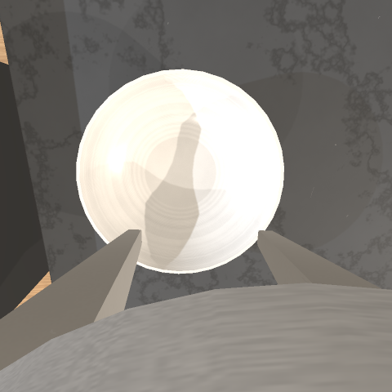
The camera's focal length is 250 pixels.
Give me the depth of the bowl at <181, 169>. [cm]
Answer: Maybe 26.8 centimeters.
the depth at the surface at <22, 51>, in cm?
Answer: Looks like 23.1 centimeters.
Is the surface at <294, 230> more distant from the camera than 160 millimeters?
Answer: yes
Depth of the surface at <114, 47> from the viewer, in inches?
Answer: I'd say 9.3 inches.
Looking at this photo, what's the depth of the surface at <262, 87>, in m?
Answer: That's 0.255 meters.
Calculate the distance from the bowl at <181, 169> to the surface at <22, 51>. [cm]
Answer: roughly 19.1 centimeters
